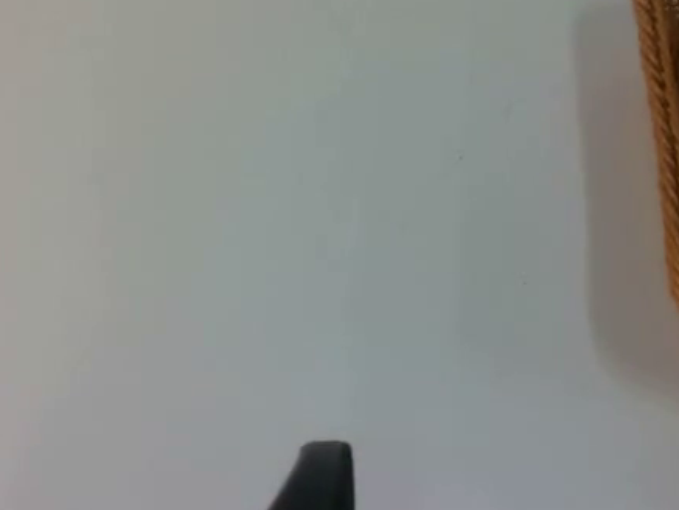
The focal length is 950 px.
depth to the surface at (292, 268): 49.6cm
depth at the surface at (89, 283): 49.5cm
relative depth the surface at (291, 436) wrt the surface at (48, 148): -12.8cm
